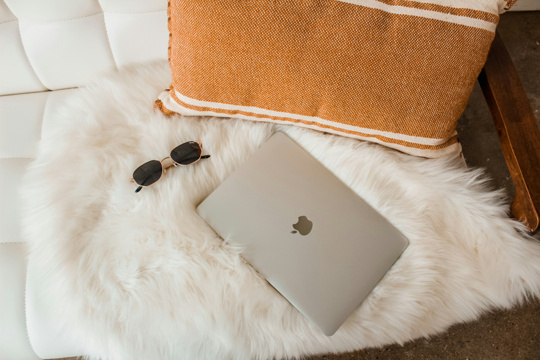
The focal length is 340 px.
depth at the sunglasses at x=158, y=168 - 582 millimetres
the sunglasses at x=158, y=168–the laptop lid at x=304, y=231 distance - 270 millimetres
the laptop lid at x=304, y=231 z-depth - 562 millimetres
the spot at pixel x=208, y=199 depth value - 582 millimetres
range to the spot at pixel x=211, y=261 - 553 millimetres
straight-line distance the spot at pixel x=427, y=269 to the gold sunglasses frame at x=169, y=165 - 471 millimetres
the spot at pixel x=208, y=199 / the spot at pixel x=409, y=271 distance - 359 millimetres
sensor-to-gold sunglasses frame at x=169, y=165 distance - 594 millimetres
